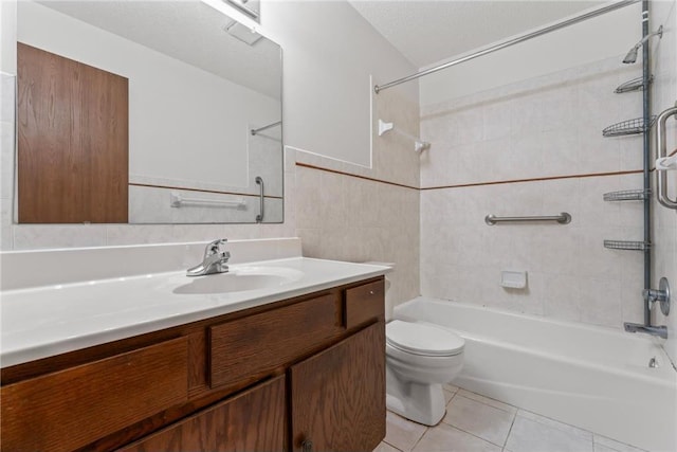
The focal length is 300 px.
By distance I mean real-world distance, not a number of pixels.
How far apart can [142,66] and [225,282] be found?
79 centimetres

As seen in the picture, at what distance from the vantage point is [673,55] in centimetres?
124

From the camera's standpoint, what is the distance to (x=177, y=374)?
0.57 m

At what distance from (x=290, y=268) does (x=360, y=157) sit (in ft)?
3.36

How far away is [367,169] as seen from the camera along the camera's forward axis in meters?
1.95

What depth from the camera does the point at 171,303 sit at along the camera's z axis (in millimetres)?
636

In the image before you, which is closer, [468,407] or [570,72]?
[468,407]

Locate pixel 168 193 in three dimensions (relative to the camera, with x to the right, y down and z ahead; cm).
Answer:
(-61, -12, 107)

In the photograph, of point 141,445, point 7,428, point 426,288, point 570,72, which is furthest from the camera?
point 426,288

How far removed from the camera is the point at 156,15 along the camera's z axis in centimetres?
106

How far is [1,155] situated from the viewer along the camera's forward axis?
763mm

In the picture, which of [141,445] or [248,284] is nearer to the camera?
[141,445]

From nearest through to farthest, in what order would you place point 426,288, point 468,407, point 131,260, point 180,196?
point 131,260 < point 180,196 < point 468,407 < point 426,288

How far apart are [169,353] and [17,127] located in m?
0.76

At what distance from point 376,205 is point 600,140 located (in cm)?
142

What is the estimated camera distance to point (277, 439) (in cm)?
76

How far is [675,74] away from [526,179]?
0.92m

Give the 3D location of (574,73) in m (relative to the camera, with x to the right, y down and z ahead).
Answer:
(1.52, -0.98, 1.91)

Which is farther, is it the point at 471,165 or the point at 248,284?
the point at 471,165

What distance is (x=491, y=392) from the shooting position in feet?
5.46

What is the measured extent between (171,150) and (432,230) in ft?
6.61

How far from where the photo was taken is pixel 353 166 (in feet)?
6.02

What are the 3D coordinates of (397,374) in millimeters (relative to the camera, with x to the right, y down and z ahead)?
(307, 775, 1555)
